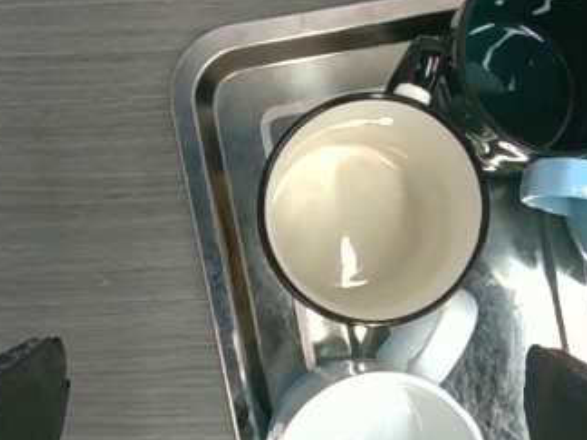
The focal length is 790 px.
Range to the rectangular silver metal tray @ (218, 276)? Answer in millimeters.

About 384 millimeters.

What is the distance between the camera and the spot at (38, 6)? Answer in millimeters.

About 391 millimeters.

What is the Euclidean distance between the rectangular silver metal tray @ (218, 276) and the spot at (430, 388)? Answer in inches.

About 5.0 inches.

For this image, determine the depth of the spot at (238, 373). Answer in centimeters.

About 38.3 centimeters.

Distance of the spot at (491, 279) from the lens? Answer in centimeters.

About 39.6 centimeters.

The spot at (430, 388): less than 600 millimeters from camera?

Yes.

